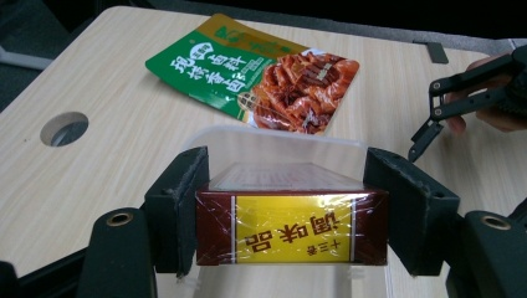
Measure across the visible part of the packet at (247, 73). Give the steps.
Real span ≈ 22.8 cm
Endpoints: (169, 46), (338, 105)
Apparent span = √((338 − 169)² + (105 − 46)²) = 179 px
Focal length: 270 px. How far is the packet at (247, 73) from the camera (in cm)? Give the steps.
Depth = focal length × real span / apparent span = 270 × 22.8 / 179 = 34.4 cm
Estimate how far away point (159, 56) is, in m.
0.334
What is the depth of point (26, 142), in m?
0.287
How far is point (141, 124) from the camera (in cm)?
30.4
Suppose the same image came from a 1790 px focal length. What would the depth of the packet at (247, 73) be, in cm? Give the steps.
Depth = focal length × real span / apparent span = 1790 × 22.8 / 179 = 228.0 cm
